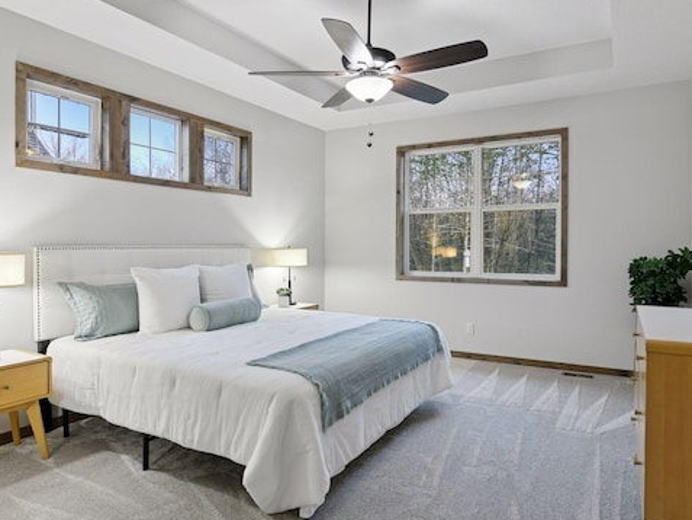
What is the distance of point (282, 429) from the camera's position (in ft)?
7.06

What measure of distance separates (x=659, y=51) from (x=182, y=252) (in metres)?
4.01

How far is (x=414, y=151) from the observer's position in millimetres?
5476

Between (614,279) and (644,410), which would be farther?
(614,279)

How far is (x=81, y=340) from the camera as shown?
10.3ft

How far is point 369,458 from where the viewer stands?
2837mm

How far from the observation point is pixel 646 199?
4.21 meters

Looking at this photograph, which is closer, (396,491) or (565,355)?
(396,491)

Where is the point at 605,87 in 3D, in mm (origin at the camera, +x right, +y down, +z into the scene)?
(2363, -1564, 4242)

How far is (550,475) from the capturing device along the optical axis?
2595 mm

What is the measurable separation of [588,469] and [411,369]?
1142mm

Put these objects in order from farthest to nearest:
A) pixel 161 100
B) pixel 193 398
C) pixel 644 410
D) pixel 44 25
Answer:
pixel 161 100 → pixel 44 25 → pixel 193 398 → pixel 644 410

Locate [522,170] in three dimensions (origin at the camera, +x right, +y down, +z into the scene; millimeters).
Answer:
(1836, -926, 4885)

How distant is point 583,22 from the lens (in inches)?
138

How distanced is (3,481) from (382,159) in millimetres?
4418

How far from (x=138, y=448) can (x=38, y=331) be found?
1.01 meters

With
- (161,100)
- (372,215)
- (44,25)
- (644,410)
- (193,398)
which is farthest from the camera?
(372,215)

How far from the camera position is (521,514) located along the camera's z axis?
2.24 meters

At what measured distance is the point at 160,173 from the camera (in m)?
4.14

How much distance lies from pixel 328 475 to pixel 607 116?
4013 mm

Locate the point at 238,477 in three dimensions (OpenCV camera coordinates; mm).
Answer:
(-572, 1159, 2629)

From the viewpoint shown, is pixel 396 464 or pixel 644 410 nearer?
pixel 644 410

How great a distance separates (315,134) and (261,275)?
1.92 m
